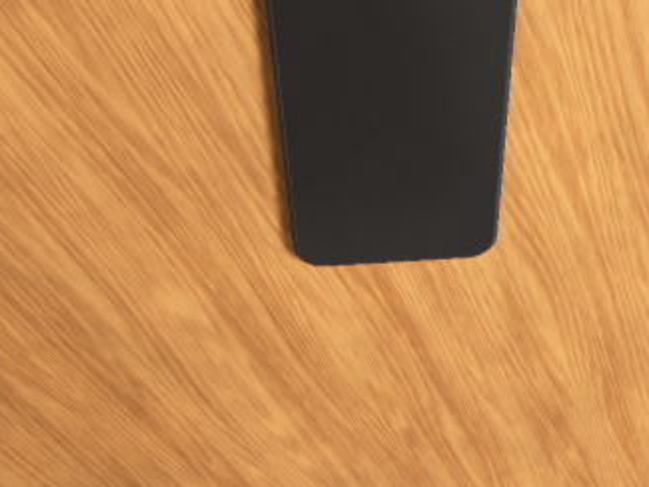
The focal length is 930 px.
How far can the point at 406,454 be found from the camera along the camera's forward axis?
44.8 cm

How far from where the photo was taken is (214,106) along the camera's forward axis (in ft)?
1.032

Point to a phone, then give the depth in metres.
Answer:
[392,28], 0.287 metres

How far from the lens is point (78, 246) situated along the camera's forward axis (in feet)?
1.163

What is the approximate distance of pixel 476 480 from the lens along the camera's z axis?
0.464 metres

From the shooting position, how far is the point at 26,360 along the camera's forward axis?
39.5cm

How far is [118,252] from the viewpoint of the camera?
35.7 centimetres

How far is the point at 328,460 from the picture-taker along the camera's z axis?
0.449 m
